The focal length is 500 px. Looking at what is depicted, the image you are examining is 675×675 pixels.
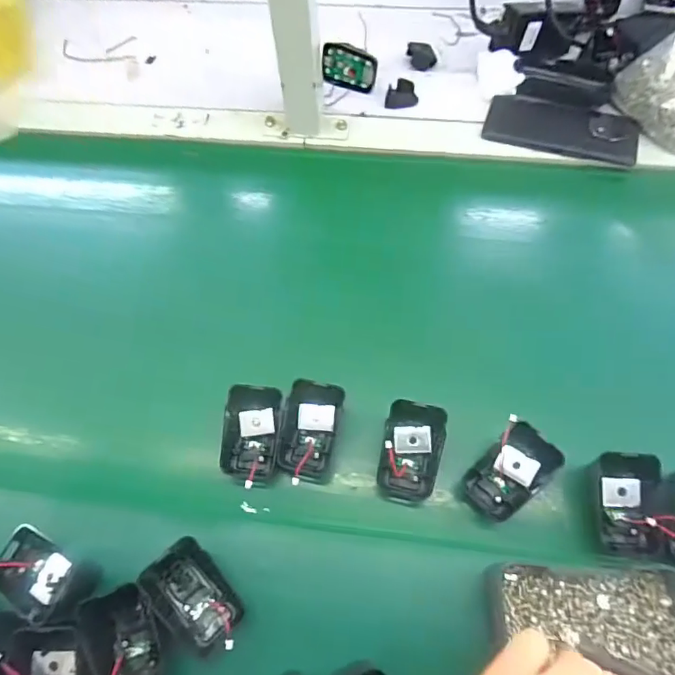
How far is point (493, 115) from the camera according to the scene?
1.847 feet

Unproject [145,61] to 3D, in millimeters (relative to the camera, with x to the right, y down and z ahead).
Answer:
(-254, -365, 655)

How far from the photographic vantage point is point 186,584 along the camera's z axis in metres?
0.347

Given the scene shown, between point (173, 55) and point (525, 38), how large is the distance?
0.442 metres

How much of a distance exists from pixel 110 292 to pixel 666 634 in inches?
63.09

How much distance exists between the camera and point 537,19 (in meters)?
0.560

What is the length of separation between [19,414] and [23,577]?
1.234 meters

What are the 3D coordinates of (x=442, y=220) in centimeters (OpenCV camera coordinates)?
(16.1, -18.0, 76.4)

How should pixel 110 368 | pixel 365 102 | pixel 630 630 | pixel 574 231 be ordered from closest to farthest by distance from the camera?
1. pixel 630 630
2. pixel 365 102
3. pixel 574 231
4. pixel 110 368

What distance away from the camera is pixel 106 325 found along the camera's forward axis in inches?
62.13

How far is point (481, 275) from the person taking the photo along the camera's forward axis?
2.784ft

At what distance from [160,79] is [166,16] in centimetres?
13.3

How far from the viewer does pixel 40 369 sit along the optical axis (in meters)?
1.423

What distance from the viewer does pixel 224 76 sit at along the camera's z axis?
2.065 feet

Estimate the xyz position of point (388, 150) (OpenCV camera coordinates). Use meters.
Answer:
(0.058, -0.216, 0.574)

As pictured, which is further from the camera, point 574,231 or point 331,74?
point 574,231

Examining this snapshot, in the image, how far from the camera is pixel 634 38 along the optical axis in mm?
580

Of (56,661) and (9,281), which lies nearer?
(56,661)

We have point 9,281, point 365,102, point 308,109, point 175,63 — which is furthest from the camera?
point 9,281

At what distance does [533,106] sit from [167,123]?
42.6cm

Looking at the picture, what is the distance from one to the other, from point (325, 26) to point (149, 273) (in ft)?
3.991

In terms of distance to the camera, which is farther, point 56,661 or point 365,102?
point 365,102

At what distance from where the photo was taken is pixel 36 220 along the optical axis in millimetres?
1309
